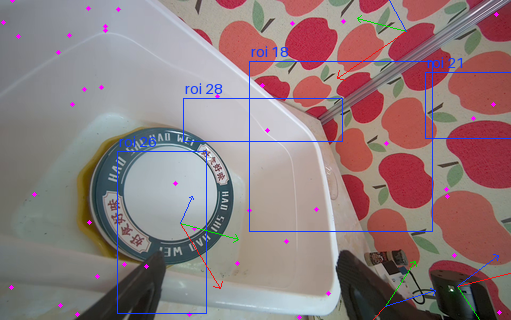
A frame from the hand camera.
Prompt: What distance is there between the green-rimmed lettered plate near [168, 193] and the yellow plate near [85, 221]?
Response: 9 cm

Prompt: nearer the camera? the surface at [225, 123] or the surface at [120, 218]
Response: the surface at [120, 218]

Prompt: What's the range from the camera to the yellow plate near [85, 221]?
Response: 20 cm

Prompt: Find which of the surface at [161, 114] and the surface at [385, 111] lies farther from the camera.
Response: the surface at [385, 111]

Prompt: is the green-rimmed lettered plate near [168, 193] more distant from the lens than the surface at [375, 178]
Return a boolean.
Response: false

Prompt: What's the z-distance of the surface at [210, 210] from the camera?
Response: 28 cm

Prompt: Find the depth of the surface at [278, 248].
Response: 26 cm

